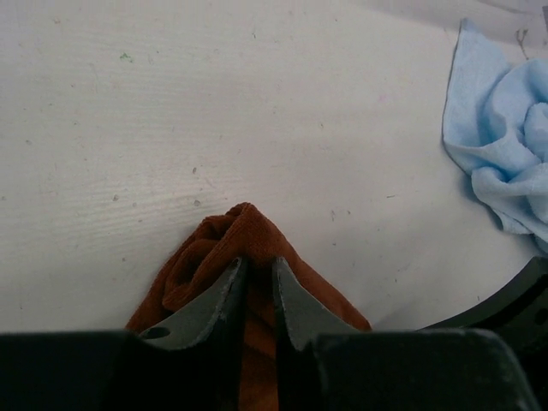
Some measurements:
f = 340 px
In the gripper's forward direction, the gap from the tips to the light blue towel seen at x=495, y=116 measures 7.5 in.
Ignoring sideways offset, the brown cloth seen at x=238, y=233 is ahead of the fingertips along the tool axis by 0.4 in.
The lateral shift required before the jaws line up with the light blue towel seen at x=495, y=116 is 8.4 in right.
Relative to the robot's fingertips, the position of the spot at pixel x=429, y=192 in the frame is higher.
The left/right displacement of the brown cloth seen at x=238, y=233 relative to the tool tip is 0.4 in left.
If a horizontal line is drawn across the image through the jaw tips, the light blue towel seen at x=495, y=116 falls above it.
